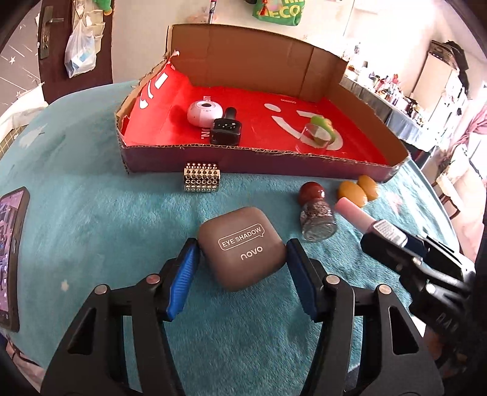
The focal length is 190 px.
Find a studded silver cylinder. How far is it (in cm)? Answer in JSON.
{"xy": [201, 178], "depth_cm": 15.3}
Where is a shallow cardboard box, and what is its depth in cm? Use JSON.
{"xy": [259, 158], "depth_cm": 16.5}
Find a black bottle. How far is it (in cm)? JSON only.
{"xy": [227, 131], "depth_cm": 19.8}
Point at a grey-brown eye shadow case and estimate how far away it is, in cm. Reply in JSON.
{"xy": [243, 253], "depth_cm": 10.4}
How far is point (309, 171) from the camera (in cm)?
19.6
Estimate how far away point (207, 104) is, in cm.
22.6
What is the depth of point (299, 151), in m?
0.234
